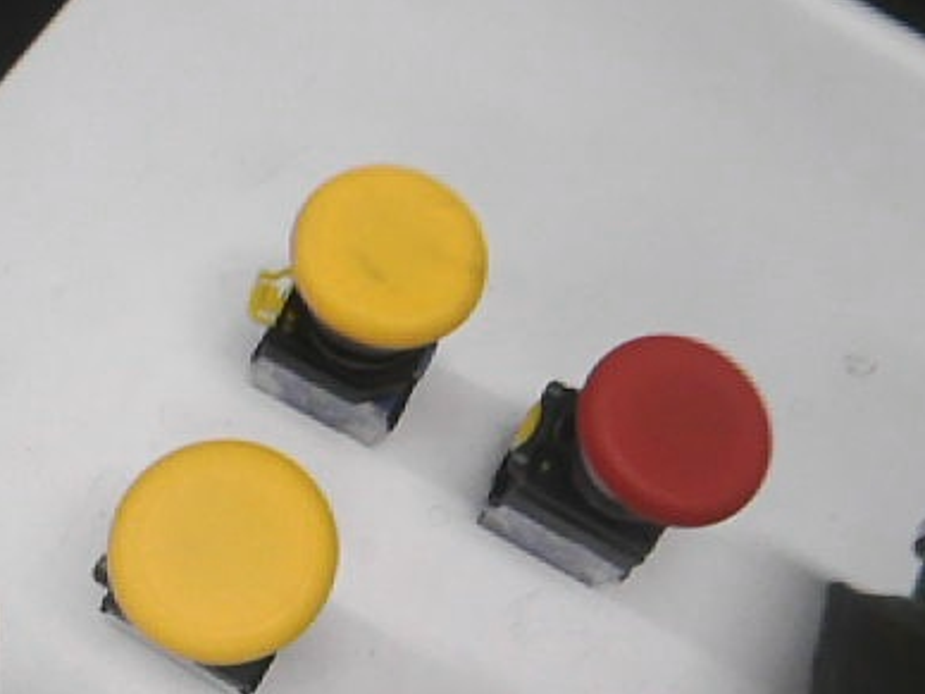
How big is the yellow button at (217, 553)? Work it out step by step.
True span ≈ 3.8 cm
Edge pixels: (108, 553), (337, 553)
Apparent span = 337 − 108 = 229 px
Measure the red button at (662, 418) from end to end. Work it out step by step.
True span ≈ 3.8 cm
Edge pixels: (603, 359), (747, 502)
Apparent span = √((747 − 603)² + (502 − 359)²) = 203 px
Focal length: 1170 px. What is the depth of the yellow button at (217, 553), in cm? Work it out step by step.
Distance = focal length × true span / apparent span = 1170 × 3.8 / 229 = 19.4 cm
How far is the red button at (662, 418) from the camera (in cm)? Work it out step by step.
Distance = focal length × true span / apparent span = 1170 × 3.8 / 203 = 21.9 cm
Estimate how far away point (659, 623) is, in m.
0.29
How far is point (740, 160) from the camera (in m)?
0.33
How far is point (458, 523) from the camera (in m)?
0.28
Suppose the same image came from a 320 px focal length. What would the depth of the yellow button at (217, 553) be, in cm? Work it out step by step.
Distance = focal length × true span / apparent span = 320 × 3.8 / 229 = 5.3 cm
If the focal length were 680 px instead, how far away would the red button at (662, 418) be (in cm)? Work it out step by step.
Distance = focal length × true span / apparent span = 680 × 3.8 / 203 = 12.7 cm
